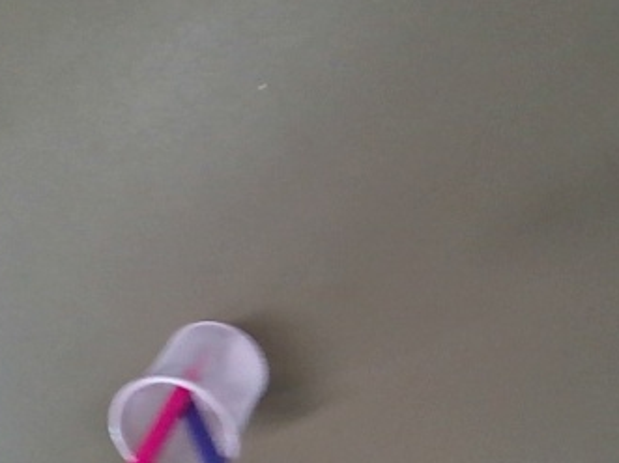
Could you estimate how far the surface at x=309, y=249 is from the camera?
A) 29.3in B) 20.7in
B

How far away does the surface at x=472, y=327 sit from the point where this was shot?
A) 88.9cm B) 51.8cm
B

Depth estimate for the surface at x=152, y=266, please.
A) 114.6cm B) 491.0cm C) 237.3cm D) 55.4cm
D

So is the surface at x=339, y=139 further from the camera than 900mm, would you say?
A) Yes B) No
B

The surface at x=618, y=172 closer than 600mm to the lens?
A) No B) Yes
B

